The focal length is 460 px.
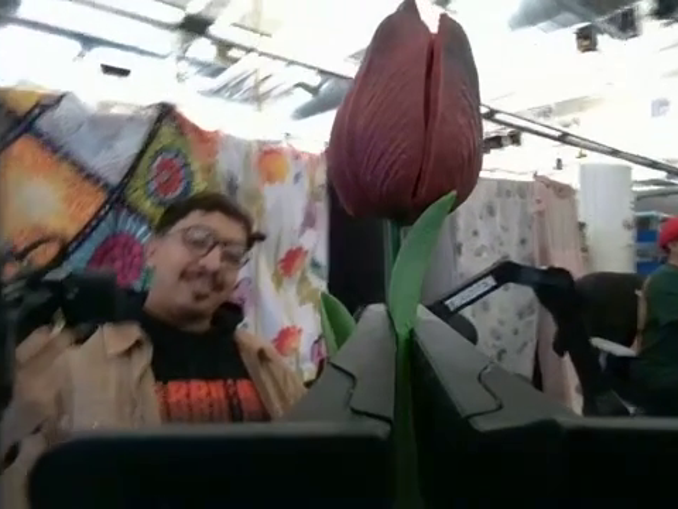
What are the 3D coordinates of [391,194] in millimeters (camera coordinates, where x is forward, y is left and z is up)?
(110, -13, 14)

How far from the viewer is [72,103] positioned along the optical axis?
1.416 metres

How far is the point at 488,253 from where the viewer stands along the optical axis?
2.876m

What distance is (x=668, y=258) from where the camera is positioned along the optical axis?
2.349 metres

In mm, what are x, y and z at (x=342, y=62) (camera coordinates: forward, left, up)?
(2842, -22, 1199)

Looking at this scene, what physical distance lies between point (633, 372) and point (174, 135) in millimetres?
2428

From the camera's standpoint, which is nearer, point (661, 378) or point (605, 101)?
point (661, 378)

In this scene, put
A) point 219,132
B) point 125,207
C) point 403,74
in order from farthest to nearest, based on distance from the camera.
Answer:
point 219,132
point 125,207
point 403,74

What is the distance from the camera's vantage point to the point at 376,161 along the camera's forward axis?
0.109 m

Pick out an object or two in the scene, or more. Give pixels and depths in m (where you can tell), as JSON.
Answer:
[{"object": "leaf", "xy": [421, 262]}, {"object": "pink-maroon tulip", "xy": [407, 115], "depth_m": 0.108}]

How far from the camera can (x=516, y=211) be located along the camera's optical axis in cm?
300.5

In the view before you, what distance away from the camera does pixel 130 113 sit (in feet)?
5.039

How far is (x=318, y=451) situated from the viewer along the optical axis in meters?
0.034

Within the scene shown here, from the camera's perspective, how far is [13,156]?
4.246 ft

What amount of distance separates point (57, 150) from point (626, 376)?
2702 millimetres

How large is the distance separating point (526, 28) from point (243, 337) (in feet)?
10.385

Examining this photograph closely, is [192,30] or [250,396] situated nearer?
[250,396]

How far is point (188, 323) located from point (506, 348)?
2.530m
